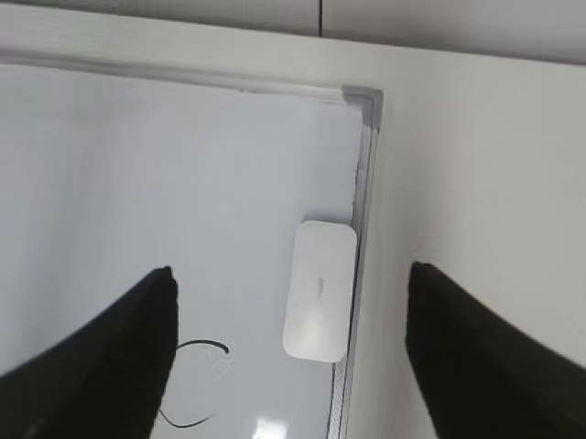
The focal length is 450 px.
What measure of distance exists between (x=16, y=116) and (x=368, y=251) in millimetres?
416

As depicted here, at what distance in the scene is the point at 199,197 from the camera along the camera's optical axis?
18.64 inches

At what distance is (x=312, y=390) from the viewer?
0.419 meters

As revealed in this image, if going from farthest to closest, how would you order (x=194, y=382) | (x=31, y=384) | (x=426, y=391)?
(x=194, y=382)
(x=426, y=391)
(x=31, y=384)

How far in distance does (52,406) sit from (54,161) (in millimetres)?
492

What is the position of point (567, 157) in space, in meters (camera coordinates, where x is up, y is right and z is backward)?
(0.047, 0.284, -0.474)

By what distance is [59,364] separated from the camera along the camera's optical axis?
0.075 meters

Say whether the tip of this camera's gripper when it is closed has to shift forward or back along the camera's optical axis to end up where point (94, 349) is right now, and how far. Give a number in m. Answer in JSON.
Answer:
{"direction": "back", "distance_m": 0.042}

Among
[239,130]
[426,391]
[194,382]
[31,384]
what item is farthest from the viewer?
[239,130]

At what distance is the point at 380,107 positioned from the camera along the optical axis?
482 millimetres

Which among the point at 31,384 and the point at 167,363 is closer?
the point at 31,384

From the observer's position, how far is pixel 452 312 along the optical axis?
3.68 inches

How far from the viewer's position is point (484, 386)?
0.263 feet

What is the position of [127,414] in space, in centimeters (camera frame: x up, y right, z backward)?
(-4.1, -3.2, -8.7)

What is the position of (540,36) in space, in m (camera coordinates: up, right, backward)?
(0.185, 0.273, -0.503)

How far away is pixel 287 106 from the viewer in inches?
19.29

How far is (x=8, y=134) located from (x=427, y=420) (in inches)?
20.78

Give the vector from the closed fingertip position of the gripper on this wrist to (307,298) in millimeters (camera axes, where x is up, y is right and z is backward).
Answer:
(-69, 13, -321)

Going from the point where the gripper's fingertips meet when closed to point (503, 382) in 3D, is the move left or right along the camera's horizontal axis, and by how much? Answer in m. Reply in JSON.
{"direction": "right", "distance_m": 0.035}

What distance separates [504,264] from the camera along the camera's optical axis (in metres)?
0.452

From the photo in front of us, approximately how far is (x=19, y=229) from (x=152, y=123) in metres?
0.177

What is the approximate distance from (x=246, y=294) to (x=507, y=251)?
26.5cm

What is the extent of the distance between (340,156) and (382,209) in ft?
0.234

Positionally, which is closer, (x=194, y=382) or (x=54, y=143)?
(x=194, y=382)

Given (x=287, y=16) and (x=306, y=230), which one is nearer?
(x=306, y=230)

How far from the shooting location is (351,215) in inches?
18.08

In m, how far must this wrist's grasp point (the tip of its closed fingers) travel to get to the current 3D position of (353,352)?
0.341
